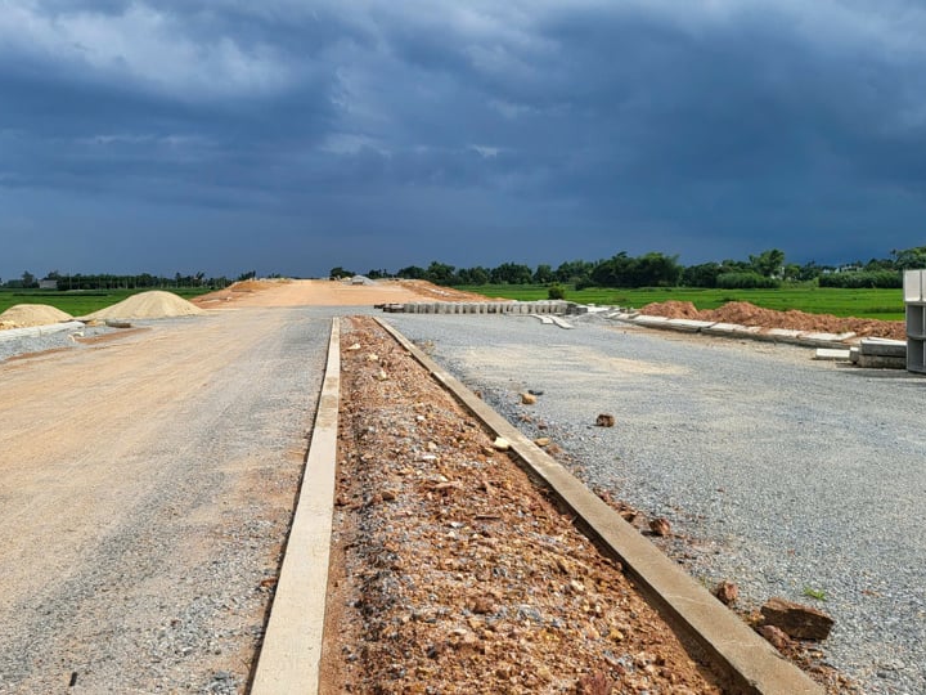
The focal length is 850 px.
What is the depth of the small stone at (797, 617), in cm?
373.0
